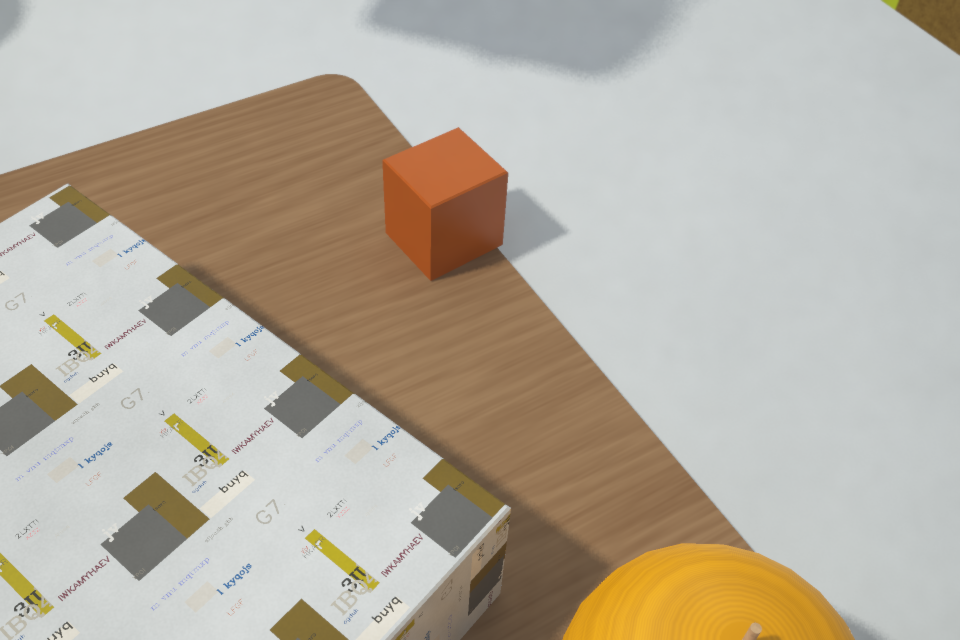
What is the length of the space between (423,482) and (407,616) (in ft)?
0.128

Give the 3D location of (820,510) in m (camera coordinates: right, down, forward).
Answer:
(0.117, 0.066, 0.341)

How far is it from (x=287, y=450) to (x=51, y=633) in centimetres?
7.5

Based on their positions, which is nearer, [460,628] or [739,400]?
[460,628]

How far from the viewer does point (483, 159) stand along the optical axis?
387mm

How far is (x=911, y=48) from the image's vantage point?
1.722 feet

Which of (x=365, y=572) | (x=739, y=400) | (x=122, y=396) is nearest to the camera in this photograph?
(x=365, y=572)

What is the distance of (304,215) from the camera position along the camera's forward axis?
0.421 meters

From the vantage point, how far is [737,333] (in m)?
0.392

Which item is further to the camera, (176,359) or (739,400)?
(739,400)

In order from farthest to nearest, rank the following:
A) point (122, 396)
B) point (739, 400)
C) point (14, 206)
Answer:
point (14, 206), point (739, 400), point (122, 396)

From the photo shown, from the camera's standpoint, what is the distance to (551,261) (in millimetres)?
413

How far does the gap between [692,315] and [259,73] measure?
9.67 inches

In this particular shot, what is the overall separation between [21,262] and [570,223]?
217mm

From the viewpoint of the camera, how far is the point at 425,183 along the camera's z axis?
14.81 inches

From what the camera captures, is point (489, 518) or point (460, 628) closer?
point (489, 518)

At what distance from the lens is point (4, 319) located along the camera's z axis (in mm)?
307

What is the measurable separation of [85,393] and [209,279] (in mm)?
112

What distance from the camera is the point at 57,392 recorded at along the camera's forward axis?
0.290 meters

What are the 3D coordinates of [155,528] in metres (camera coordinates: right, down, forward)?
(-0.086, 0.055, 0.263)

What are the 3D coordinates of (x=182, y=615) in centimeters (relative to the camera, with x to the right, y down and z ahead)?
(-7.4, 7.4, 24.8)

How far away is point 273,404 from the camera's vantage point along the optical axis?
0.953 feet

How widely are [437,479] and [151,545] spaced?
0.078m
